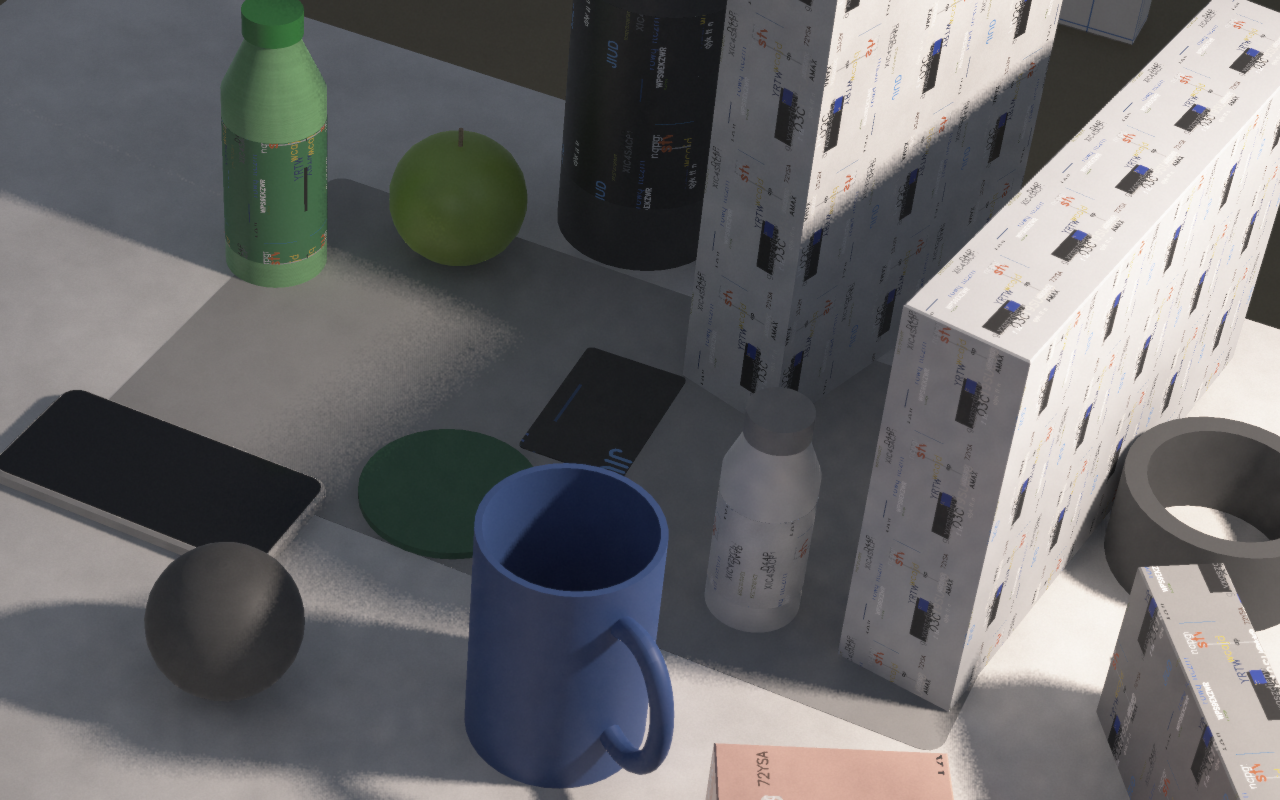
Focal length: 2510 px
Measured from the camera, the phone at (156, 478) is 115 cm away.
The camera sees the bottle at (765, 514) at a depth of 108 cm.
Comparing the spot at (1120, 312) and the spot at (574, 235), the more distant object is the spot at (574, 235).
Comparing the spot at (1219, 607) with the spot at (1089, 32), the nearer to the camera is the spot at (1219, 607).
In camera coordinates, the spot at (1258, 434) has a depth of 118 cm.
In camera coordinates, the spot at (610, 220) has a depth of 130 cm.
